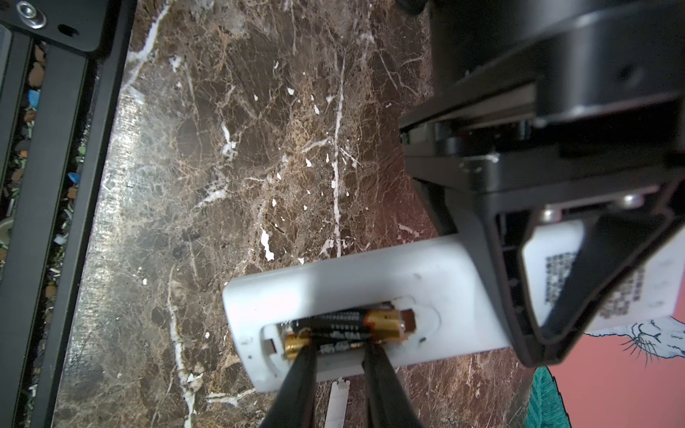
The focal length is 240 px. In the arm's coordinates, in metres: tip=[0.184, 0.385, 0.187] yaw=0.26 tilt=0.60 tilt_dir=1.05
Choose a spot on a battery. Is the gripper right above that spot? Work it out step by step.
Battery: pixel (353, 324)
Spot straight below the gripper: (334, 355)
Error right in the image ≈ 0.005 m
Error up in the image ≈ 0.013 m
Image right, in the arm's axes = (cos(yaw), sin(yaw)) = (cos(0.26), sin(0.26)) = (0.966, 0.257)
Image up, in the arm's axes = (-sin(yaw), cos(yaw)) = (-0.257, 0.966)
Move = error right * image right + error up * image up = 0.005 * (0.966, 0.257) + 0.013 * (-0.257, 0.966) = (0.001, 0.014) m
New position = tip + move = (0.184, 0.385) + (0.001, 0.014) = (0.185, 0.399) m
Length of the move = sqrt(0.001^2 + 0.014^2) = 0.014 m
Lined up (within 0.02 m)? 0.014 < 0.02, so yes
